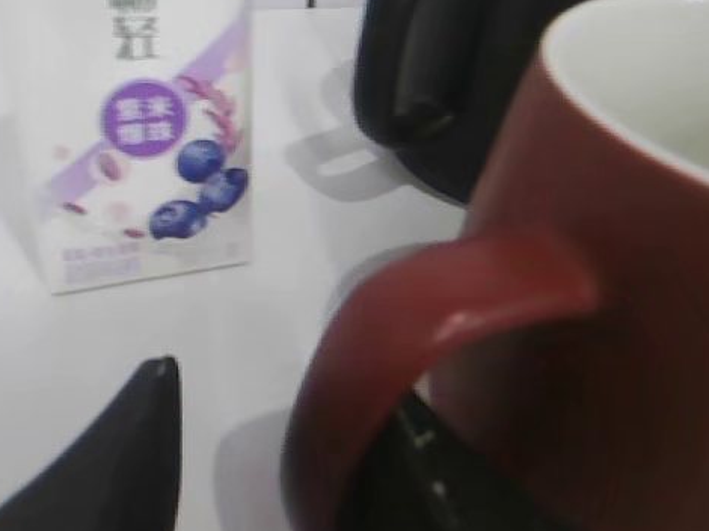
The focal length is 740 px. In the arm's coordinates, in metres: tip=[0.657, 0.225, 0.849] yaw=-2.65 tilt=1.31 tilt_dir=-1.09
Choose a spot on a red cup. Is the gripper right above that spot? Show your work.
Red cup: pixel (622, 266)
Where the gripper would land: (253, 526)
Offset right in the picture ≈ 0.044 m
Offset up in the picture ≈ -0.002 m
Picture right, in the arm's axes = (cos(yaw), sin(yaw)) = (cos(-2.65), sin(-2.65)) = (-0.882, -0.472)
Picture up, in the arm's axes = (-sin(yaw), cos(yaw)) = (0.472, -0.882)
Move = offset right × picture right + offset up × picture up = 0.044 × (-0.882, -0.472) + (-0.002) × (0.472, -0.882) = (-0.040, -0.019) m
Goal = tip + move = (0.657, 0.225) + (-0.040, -0.019) = (0.617, 0.206) m
Distance to move = √((-0.040)² + (-0.019)²) = 0.044 m
Lined up (within 0.02 m)? 0.044 ≥ 0.02, so no
